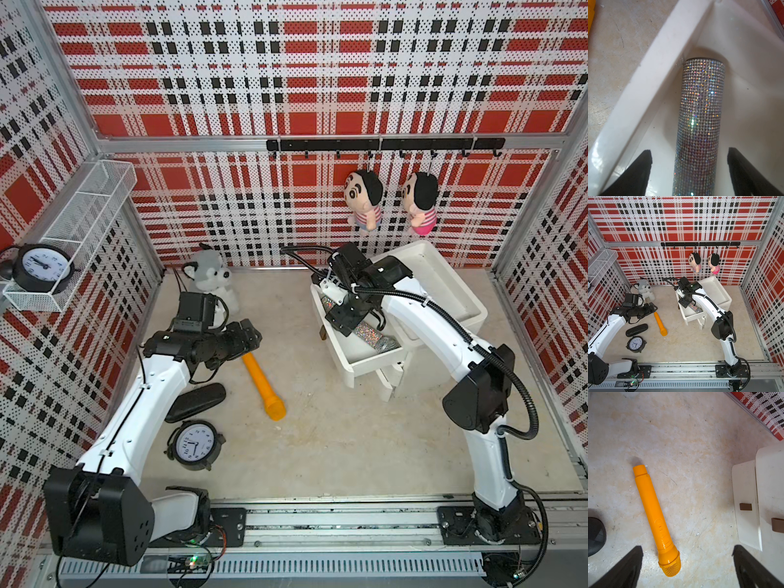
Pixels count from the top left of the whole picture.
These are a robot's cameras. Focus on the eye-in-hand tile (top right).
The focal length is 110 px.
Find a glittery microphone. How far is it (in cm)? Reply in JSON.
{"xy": [700, 105], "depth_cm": 9.5}
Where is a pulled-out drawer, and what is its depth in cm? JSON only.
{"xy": [636, 101], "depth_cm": 6.1}
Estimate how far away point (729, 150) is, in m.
0.094
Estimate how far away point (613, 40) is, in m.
0.249
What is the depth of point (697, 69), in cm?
9.5
